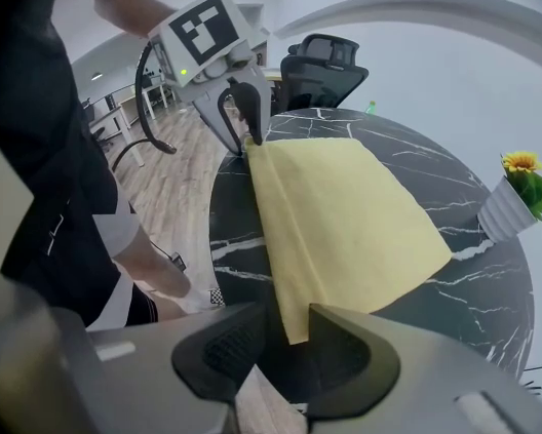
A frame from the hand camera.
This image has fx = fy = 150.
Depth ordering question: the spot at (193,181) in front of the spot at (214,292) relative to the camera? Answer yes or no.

no

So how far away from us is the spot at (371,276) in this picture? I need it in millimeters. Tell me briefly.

About 113 mm from the camera.

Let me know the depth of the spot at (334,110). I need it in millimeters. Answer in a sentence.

I'd say 416 mm.

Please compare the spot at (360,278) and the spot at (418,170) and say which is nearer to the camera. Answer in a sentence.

The spot at (360,278) is closer to the camera.

